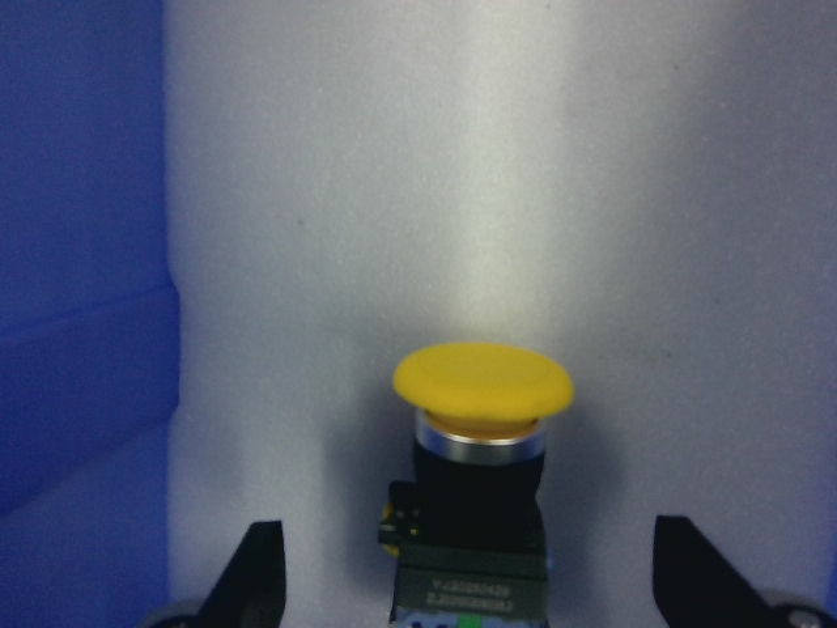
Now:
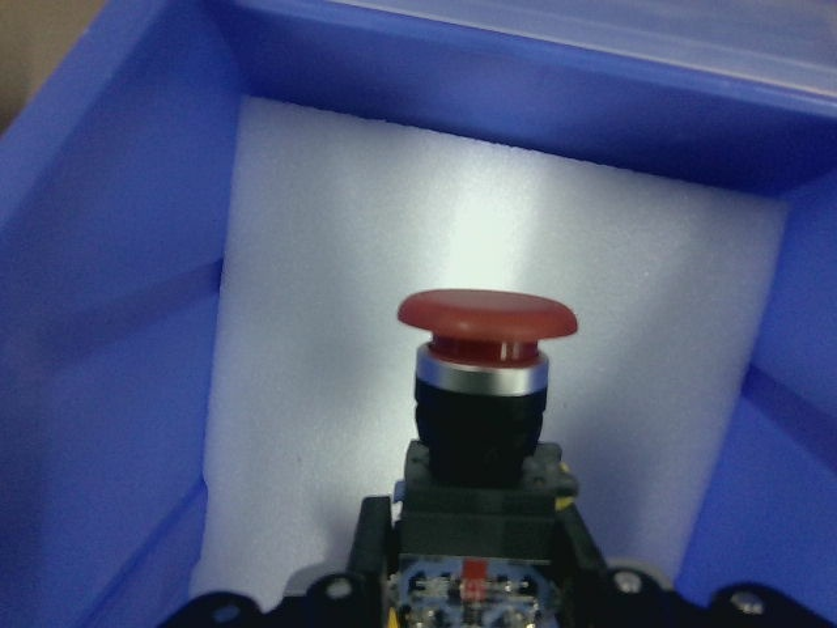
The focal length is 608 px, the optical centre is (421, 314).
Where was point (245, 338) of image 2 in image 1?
[206, 52]
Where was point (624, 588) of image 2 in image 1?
on the gripper
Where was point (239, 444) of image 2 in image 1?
[216, 217]
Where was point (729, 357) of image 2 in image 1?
out of view
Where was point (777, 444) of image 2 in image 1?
out of view
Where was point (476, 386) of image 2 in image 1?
moved
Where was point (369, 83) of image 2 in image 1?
out of view
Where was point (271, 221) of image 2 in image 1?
out of view
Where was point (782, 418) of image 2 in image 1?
out of view
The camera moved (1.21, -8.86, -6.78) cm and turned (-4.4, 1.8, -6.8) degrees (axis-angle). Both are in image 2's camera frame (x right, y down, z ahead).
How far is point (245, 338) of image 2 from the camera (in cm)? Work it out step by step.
In image 1: (206, 52)
Lens distortion: small
With the camera's turn undone = (206, 52) rotated by (4.4, -1.8, 6.8) degrees = (213, -35)
Parallax in y = -35 - 338 = -373 px
Pixels from centre = -35 - 314 = -349 px
Depth = (focal length * move down - pixels from centre * move ahead) / parallax = (608 * (-8.86) - (-349) * (-6.78)) / (-373) = (-5386.88 - 2366.22) / (-373) = -7753.1 / (-373) = 20.8 cm
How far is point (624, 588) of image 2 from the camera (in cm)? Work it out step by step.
In image 1: it moves with the camera, so can't triangulate
Estimated depth: about 11.0 cm
